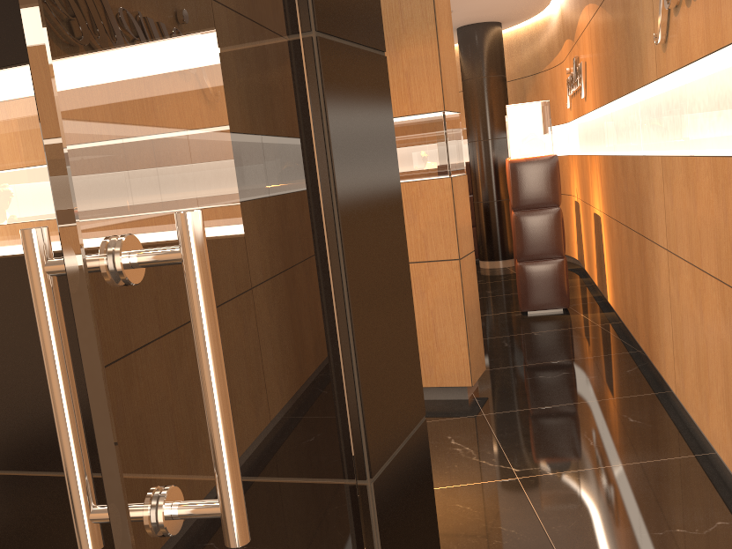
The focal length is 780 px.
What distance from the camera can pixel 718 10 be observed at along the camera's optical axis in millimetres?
2899

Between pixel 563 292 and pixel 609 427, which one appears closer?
pixel 609 427

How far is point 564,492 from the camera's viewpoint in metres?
3.53

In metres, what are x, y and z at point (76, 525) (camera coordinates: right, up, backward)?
(-0.28, -0.24, -0.76)

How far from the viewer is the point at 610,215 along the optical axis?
651 cm

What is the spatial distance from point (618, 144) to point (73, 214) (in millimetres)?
5551

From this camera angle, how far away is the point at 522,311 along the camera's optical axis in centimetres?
749

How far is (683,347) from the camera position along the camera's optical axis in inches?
158

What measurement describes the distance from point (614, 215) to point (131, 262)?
598 cm

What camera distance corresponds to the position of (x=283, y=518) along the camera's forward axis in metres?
1.09

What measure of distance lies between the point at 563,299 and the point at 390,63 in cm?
344

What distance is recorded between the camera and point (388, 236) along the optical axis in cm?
175

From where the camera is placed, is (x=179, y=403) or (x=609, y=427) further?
(x=609, y=427)

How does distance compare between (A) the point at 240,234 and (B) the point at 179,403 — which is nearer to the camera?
(B) the point at 179,403

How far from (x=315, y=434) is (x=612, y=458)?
9.63 feet

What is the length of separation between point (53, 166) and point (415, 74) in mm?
4345

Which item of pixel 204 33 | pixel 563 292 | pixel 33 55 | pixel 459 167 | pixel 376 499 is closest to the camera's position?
pixel 33 55

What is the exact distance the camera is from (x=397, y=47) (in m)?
4.81

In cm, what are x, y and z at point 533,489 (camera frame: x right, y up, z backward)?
(78, -100, -360)

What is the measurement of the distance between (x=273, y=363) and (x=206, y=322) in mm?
415

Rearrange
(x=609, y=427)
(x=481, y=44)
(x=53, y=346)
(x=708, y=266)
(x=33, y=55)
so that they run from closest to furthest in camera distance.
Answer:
(x=33, y=55) < (x=53, y=346) < (x=708, y=266) < (x=609, y=427) < (x=481, y=44)

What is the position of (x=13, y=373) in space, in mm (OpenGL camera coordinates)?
(-817, -229, -1843)

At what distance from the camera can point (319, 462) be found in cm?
130
